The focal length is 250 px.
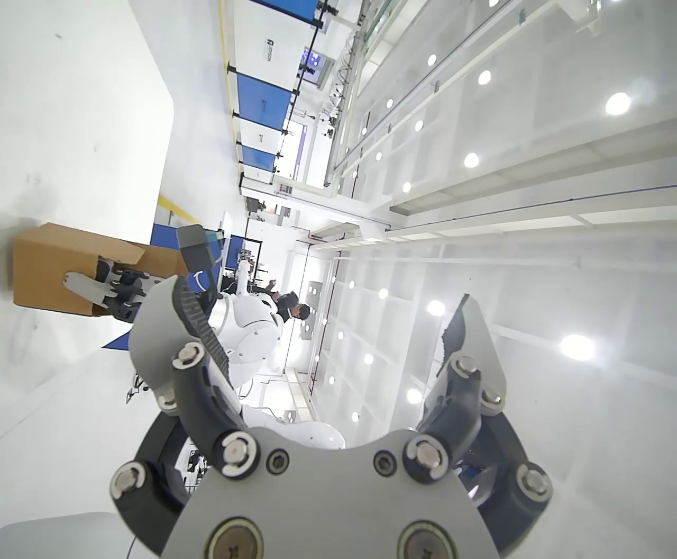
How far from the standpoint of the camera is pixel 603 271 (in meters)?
2.71

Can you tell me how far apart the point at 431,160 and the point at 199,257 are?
201.40 inches

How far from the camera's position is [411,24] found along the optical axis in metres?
4.56

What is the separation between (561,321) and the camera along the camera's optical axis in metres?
3.08

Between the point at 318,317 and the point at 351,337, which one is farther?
the point at 318,317

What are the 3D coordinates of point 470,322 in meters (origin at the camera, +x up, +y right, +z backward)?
(-0.014, 0.056, -0.100)

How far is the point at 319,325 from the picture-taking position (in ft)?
26.21

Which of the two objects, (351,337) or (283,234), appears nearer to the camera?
(351,337)

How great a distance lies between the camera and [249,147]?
5.58 metres

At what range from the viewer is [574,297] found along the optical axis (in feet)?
9.75

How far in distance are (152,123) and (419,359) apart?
511.8cm

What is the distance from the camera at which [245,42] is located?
3194 mm

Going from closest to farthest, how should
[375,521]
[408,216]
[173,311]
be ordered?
[375,521], [173,311], [408,216]

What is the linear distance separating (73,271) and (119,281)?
1.76 inches

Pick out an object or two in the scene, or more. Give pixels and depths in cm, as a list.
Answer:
- carton (54, 270): 25.1 cm

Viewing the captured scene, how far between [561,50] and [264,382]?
27.849 ft

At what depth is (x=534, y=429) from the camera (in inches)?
125.39

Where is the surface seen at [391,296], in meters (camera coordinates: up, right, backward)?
(-0.214, 1.419, -5.781)
